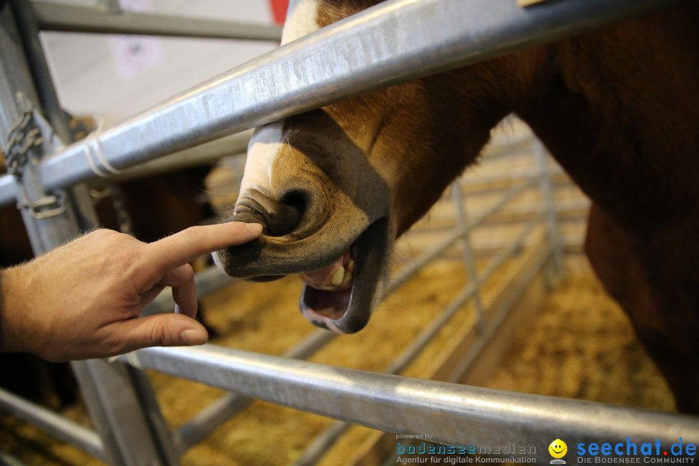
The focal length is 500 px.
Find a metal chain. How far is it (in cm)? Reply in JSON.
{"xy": [22, 142], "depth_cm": 80.6}
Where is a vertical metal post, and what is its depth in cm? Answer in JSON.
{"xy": [468, 254], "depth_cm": 185.7}
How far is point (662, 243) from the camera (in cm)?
90.9
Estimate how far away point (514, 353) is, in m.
1.97
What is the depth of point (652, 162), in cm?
83.9
